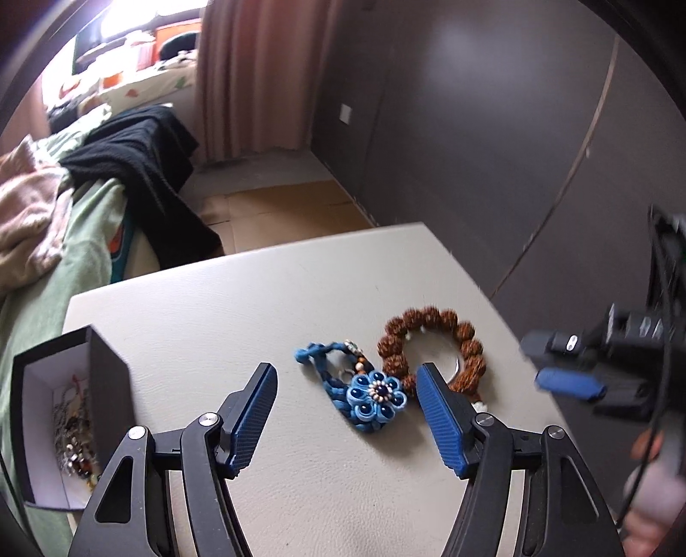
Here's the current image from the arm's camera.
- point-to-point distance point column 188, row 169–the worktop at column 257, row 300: 97 centimetres
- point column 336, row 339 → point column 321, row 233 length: 82 centimetres
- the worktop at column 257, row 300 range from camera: 21 centimetres
